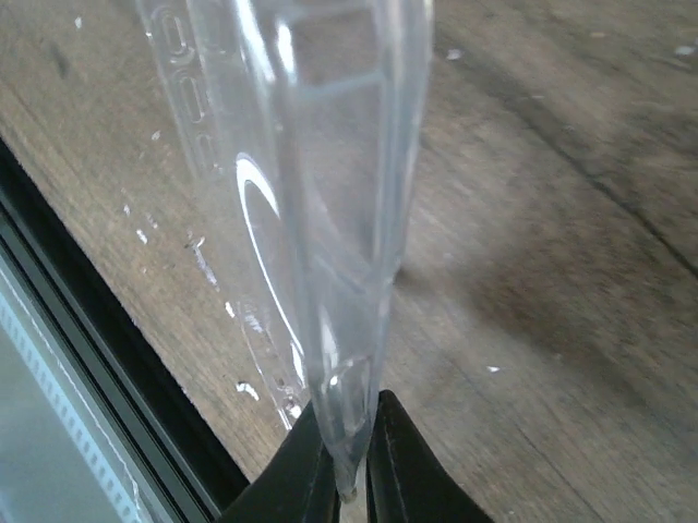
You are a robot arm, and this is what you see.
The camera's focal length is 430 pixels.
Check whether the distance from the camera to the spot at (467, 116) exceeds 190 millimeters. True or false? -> false
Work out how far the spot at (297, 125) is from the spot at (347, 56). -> 24 millimeters
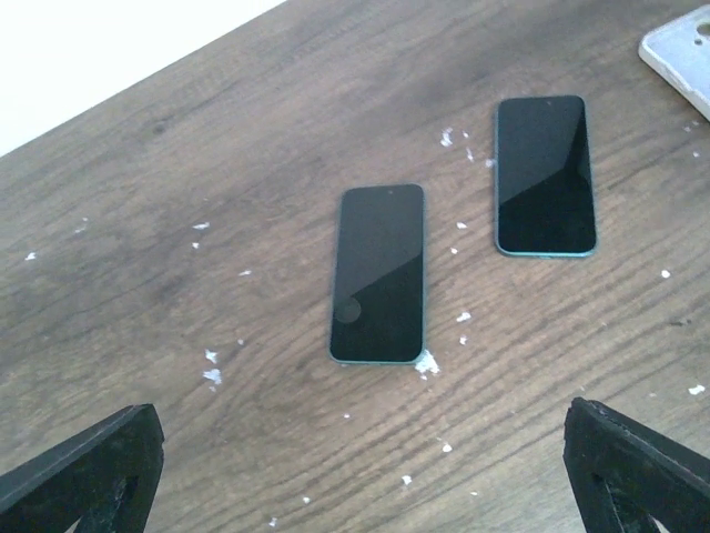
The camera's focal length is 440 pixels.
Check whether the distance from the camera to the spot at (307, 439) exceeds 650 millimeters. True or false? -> false
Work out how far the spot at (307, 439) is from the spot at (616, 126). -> 345 millimeters
